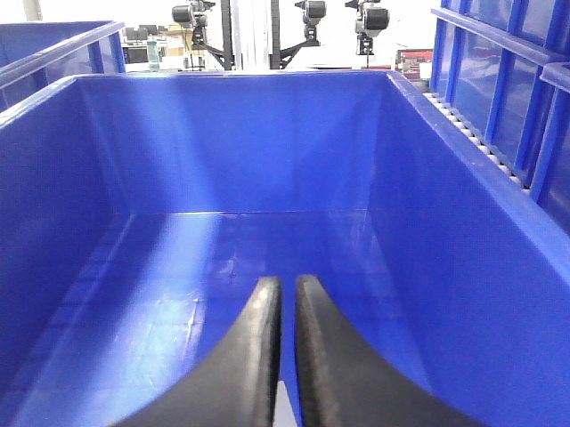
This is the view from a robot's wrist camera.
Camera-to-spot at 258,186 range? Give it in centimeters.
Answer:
about 51.9 cm
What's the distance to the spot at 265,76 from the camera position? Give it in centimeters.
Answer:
about 45.9 cm
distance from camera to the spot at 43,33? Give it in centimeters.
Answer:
about 87.6 cm
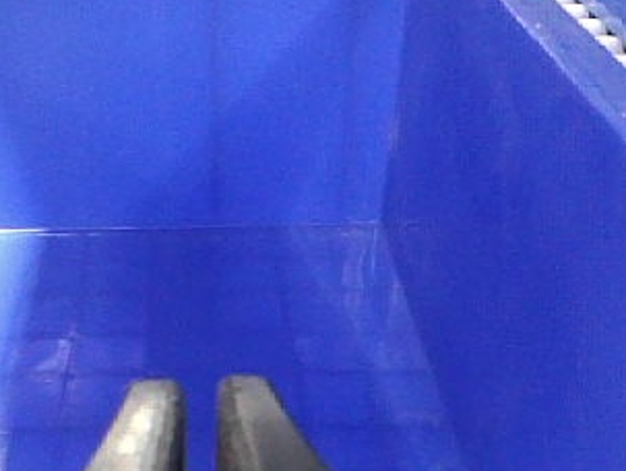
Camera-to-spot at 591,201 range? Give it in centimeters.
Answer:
about 28.3 cm
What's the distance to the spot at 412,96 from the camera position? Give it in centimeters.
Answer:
about 47.6 cm
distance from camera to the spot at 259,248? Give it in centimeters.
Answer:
about 51.5 cm
